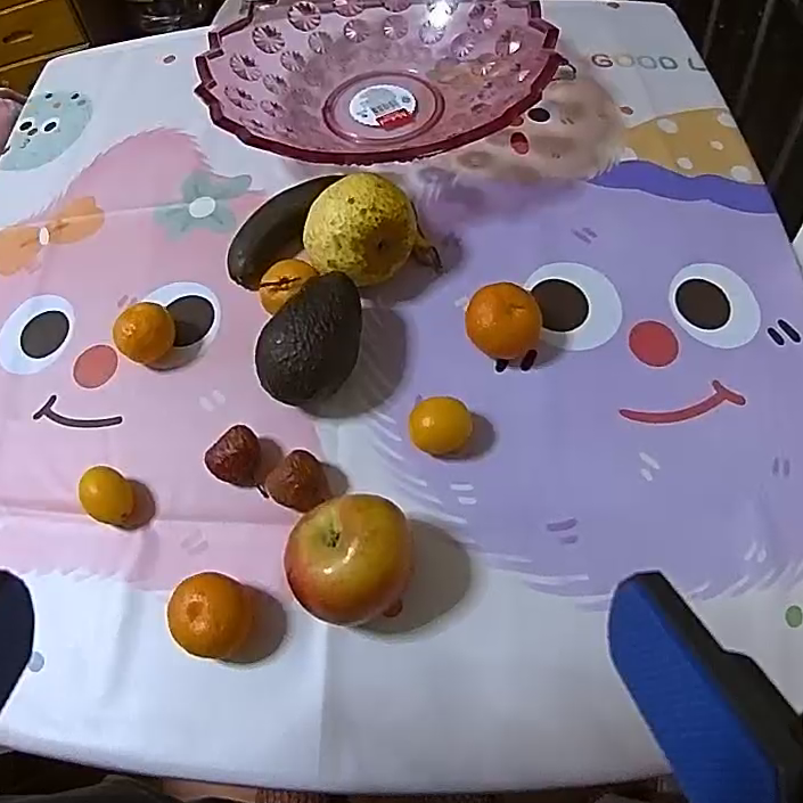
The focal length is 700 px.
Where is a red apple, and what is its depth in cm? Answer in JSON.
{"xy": [347, 548], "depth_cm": 31.9}
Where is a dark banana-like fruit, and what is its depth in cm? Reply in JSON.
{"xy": [271, 235], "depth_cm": 46.1}
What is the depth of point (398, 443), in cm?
39.8
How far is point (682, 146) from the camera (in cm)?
47.4
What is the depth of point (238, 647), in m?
0.355
